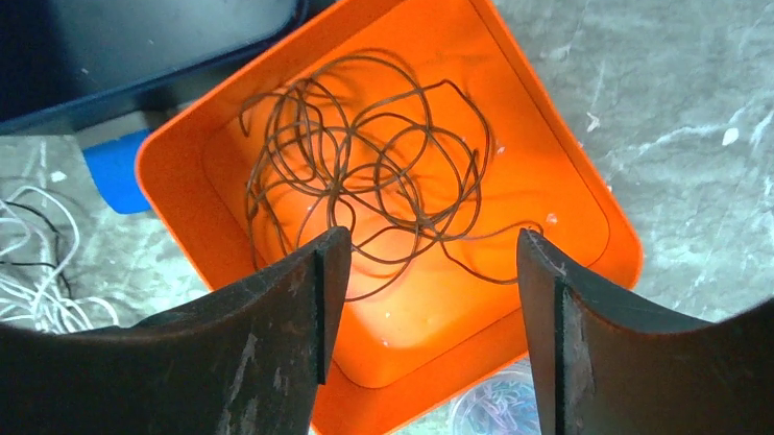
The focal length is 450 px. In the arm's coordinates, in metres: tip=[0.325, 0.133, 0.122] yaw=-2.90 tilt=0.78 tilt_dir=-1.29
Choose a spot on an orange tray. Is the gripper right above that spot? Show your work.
Orange tray: pixel (431, 335)
Going straight down, the gripper lands at: (449, 196)
Error right in the image ≈ -0.011 m
Error up in the image ≈ -0.085 m
Image right, in the arm's axes = (cos(yaw), sin(yaw)) = (cos(-2.90), sin(-2.90)) = (-0.971, -0.239)
Image up, in the arm's axes = (-sin(yaw), cos(yaw)) = (0.239, -0.971)
Move = error right × image right + error up × image up = -0.011 × (-0.971, -0.239) + (-0.085) × (0.239, -0.971) = (-0.010, 0.085) m
Goal = tip + move = (0.325, 0.133) + (-0.010, 0.085) = (0.315, 0.218) m
Length of the move = √((-0.010)² + 0.085²) = 0.086 m
Lined up (within 0.02 m)? 0.086 ≥ 0.02, so no
